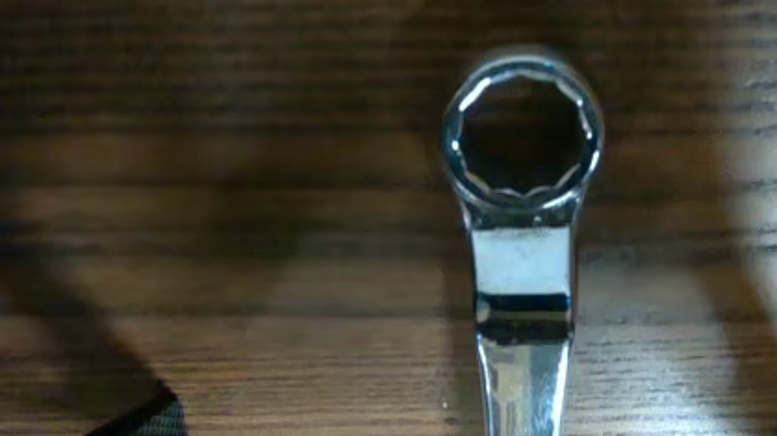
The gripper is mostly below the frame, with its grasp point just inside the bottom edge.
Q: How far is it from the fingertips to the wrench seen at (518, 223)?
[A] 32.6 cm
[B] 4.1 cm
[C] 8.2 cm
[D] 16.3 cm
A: B
